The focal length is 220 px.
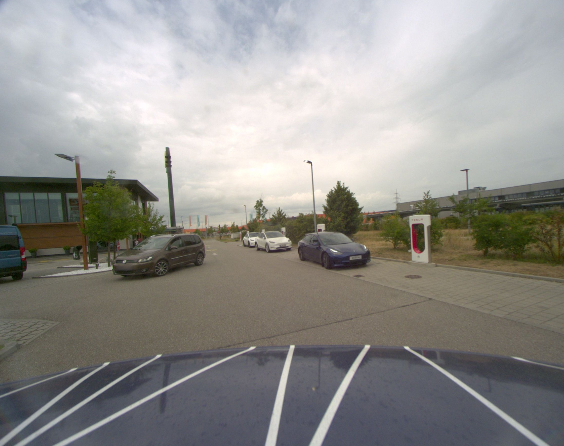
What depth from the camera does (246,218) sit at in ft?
120

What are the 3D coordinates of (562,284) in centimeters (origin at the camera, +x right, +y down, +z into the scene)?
(642, 140, 468)

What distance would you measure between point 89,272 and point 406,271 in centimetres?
1484

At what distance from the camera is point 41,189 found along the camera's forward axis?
2847 centimetres

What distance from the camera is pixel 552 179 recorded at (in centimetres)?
4522

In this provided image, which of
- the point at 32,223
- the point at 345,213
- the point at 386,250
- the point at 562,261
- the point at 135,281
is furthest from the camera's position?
the point at 32,223

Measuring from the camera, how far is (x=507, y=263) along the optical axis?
7.01m

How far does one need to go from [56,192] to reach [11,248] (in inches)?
959

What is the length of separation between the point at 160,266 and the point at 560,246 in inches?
516

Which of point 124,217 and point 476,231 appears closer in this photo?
point 476,231

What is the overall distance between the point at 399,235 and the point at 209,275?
29.9 ft

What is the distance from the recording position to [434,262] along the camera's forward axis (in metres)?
8.15

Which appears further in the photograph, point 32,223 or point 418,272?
point 32,223

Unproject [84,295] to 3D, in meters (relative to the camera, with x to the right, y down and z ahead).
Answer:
(-6.16, 2.27, 7.17)

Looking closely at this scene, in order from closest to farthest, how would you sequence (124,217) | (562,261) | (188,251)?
(562,261) → (188,251) → (124,217)

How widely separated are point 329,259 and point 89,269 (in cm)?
1392

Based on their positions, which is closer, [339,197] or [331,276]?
[331,276]

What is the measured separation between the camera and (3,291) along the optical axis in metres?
8.94

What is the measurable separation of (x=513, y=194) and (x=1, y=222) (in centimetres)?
9149

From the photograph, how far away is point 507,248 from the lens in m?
6.97

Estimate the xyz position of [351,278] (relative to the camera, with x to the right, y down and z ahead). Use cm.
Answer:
(237, 189, 732)

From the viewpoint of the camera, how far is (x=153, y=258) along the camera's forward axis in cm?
868

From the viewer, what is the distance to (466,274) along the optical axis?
635 cm
